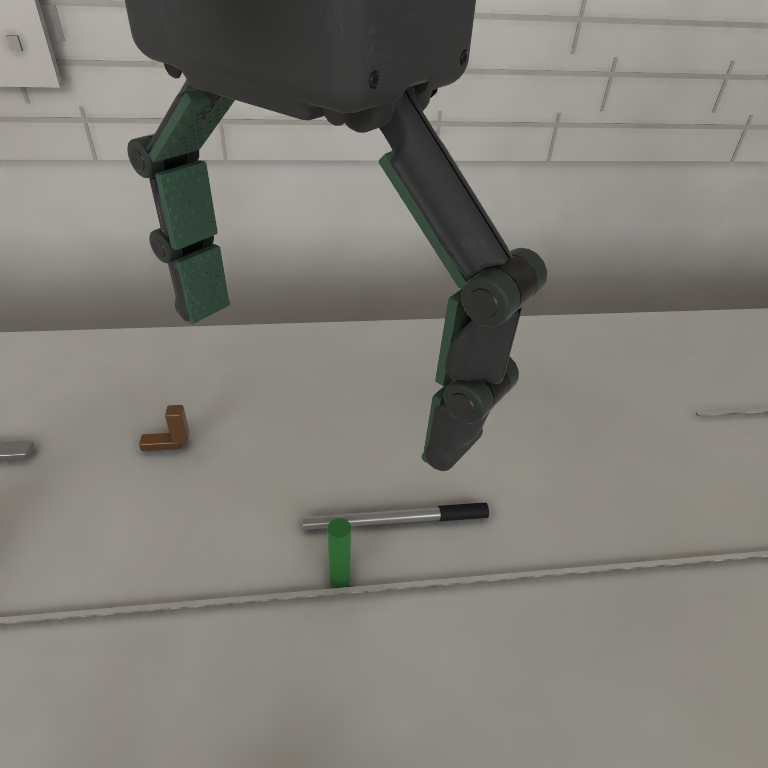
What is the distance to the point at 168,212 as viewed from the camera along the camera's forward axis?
0.817 ft

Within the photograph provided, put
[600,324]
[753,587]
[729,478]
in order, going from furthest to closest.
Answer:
[600,324] > [729,478] > [753,587]

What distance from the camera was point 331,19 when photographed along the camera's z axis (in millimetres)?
132

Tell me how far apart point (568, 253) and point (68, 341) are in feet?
3.26

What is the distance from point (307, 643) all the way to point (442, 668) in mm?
91

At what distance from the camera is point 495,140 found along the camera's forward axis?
105.9 centimetres

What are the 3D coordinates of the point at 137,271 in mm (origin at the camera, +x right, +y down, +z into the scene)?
(-494, -225, 1153)

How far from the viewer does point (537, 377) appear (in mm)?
620

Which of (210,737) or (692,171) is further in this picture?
(692,171)

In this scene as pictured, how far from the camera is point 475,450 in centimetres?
53.2

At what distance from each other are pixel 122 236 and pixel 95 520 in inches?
31.65

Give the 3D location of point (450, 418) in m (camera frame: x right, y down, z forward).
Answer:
(0.023, 0.012, 0.201)

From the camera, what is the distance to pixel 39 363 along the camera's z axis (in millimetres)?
601

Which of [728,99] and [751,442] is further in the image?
[728,99]

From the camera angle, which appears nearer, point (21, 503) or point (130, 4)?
point (130, 4)

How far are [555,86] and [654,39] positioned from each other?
6.90 inches

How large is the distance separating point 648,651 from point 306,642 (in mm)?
234

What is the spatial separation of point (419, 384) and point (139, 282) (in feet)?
2.64

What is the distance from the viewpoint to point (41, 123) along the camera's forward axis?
0.95 metres

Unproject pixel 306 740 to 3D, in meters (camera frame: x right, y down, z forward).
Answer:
(-0.046, 0.213, 0.343)

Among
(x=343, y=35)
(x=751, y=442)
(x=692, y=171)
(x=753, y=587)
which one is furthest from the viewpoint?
(x=692, y=171)

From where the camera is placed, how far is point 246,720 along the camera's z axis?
350 millimetres

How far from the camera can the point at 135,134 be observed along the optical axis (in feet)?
3.21
